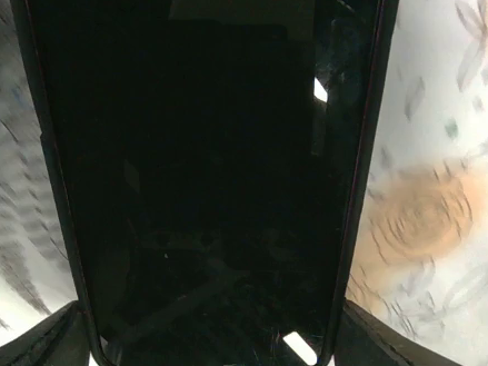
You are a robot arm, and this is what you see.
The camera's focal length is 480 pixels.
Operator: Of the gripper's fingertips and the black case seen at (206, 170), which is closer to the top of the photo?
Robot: the black case seen at (206, 170)
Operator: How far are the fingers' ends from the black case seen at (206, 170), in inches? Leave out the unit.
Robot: 2.2
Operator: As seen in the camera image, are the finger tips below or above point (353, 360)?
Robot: above
